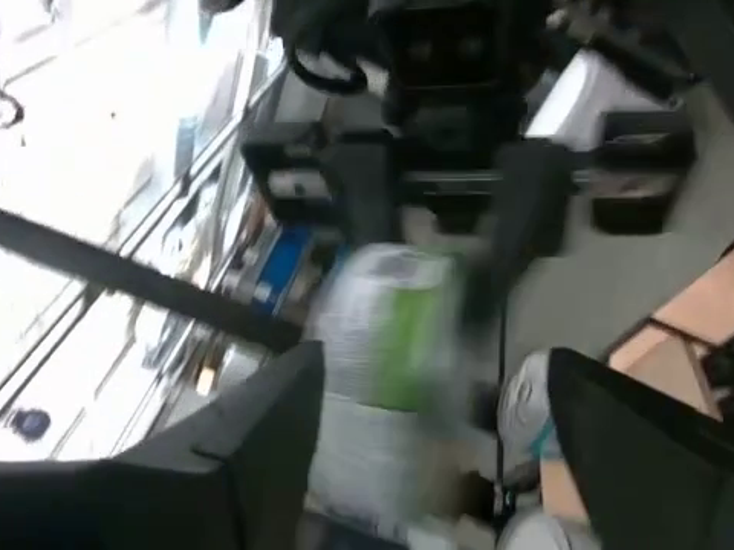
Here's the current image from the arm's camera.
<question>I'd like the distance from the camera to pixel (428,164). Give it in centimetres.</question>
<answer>21.3 cm.</answer>
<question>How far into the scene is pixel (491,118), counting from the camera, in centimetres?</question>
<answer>20.0 cm.</answer>
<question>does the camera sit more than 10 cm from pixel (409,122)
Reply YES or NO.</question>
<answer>YES.</answer>
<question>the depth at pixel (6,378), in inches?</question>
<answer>104.4 in.</answer>
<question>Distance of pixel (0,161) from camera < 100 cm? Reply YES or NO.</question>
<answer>NO.</answer>
